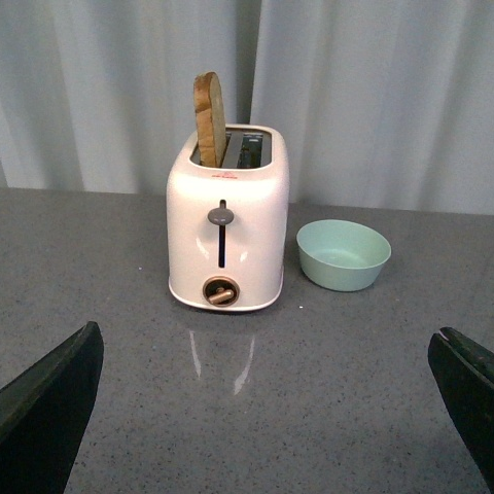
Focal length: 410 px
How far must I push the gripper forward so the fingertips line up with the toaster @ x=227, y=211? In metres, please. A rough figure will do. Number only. 0.27
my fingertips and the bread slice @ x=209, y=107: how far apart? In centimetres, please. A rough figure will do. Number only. 37
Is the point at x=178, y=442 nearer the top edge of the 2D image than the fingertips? no
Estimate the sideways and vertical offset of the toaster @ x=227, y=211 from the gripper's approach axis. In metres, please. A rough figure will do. left by 0.01, down by 0.09
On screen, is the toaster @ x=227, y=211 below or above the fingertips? above
